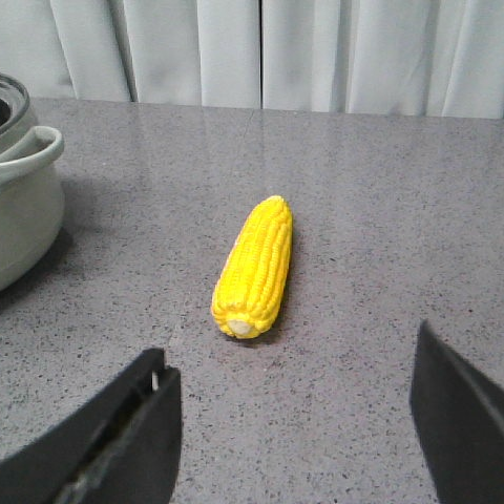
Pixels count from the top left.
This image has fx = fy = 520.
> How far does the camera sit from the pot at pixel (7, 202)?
39.0 centimeters
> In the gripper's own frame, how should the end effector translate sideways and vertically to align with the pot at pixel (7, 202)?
21.1 centimeters left and 4.0 centimeters down
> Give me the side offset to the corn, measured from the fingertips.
2.9 centimeters left
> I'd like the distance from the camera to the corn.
38.3 centimeters
